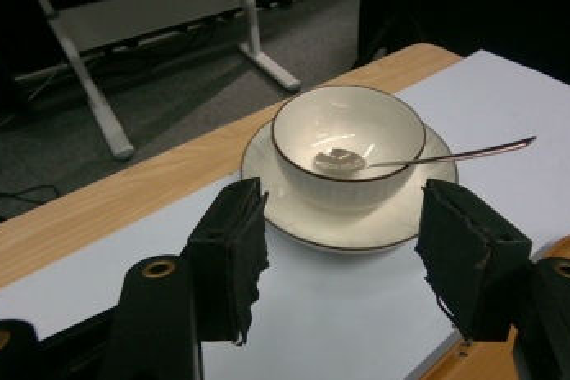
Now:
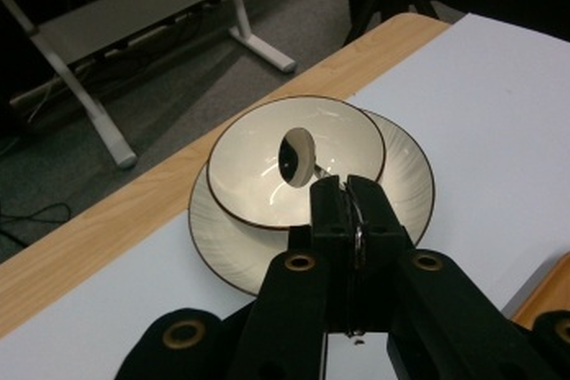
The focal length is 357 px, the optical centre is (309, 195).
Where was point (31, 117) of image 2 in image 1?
[29, 98]
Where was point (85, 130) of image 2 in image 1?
[84, 118]
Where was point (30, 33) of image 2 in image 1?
[49, 16]
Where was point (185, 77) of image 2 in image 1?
[191, 82]
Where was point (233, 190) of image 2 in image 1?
[288, 153]
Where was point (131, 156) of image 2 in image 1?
[129, 148]
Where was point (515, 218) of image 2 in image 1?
[518, 211]
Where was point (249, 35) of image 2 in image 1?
[258, 52]
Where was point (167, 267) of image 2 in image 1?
hidden
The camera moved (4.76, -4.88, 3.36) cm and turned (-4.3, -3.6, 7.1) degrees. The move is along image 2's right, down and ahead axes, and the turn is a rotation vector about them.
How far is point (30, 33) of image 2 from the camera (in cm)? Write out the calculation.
Match in image 1: (49, 16)
Lens distortion: small
Corrected for the turn = (49, 16) rotated by (4.3, 3.6, -7.1) degrees = (52, 23)
Disparity in x = 52 − 30 = 22 px
Pixels from centre = 52 − 309 = -257 px
Depth = (focal length × move right − pixels from centre × move ahead) ÷ disparity = (357 × 4.76 − (-257) × 3.36) ÷ 22 = (1699.32 − (-863.52)) ÷ 22 = 2562.84 ÷ 22 = 116.5 cm
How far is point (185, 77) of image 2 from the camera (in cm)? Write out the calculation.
Match in image 1: (191, 82)
Lens distortion: small
Corrected for the turn = (191, 82) rotated by (4.3, 3.6, -7.1) degrees = (198, 69)
Disparity in x = 198 − 185 = 13 px
Pixels from centre = 198 − 309 = -111 px
Depth = (focal length × move right − pixels from centre × move ahead) ÷ disparity = (357 × 4.76 − (-111) × 3.36) ÷ 13 = (1699.32 − (-372.96)) ÷ 13 = 2072.28 ÷ 13 = 159.4 cm
